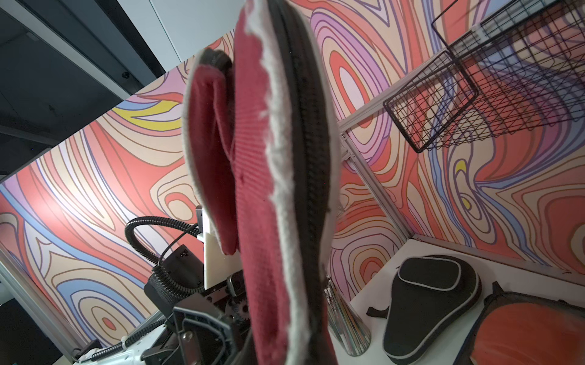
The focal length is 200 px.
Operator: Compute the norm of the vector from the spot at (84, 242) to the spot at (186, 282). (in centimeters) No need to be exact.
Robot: Around 61 cm.
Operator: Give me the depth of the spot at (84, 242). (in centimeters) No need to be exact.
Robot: Around 62 cm.
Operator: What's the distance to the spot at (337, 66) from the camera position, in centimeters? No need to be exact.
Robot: Estimated at 60 cm.
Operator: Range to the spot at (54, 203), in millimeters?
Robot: Roughly 611 mm from the viewpoint.
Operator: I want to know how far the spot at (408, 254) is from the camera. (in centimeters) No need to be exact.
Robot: Roughly 69 cm from the viewpoint.
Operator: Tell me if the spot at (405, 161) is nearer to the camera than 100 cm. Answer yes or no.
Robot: yes
